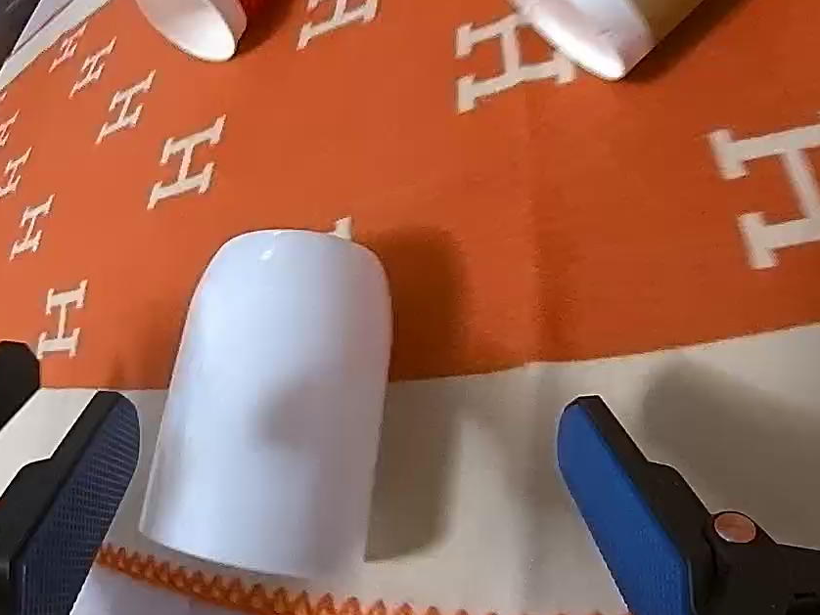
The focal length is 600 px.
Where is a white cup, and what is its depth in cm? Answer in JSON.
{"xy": [271, 409], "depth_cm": 14.4}
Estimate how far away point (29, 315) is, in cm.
34.9
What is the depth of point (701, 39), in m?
0.169
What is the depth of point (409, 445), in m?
0.174
